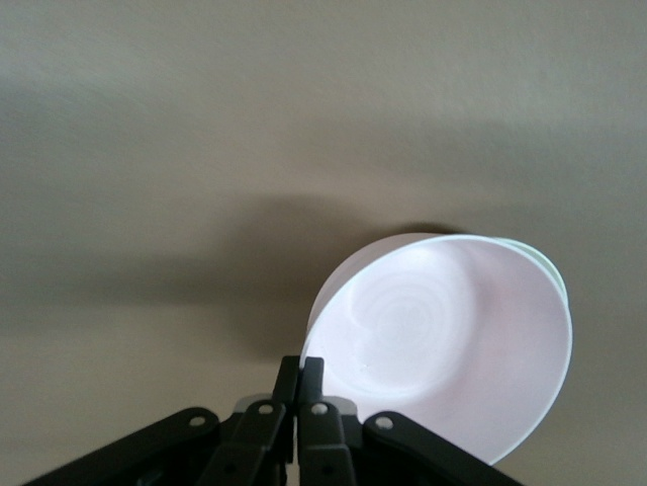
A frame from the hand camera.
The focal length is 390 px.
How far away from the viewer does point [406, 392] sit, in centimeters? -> about 22.5 cm
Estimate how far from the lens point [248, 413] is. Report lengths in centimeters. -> about 11.7 cm
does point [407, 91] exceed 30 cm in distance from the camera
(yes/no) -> no
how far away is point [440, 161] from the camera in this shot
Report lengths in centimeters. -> about 23.8 cm
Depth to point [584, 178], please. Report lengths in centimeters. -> about 24.9 cm
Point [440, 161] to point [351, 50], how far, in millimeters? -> about 82 mm
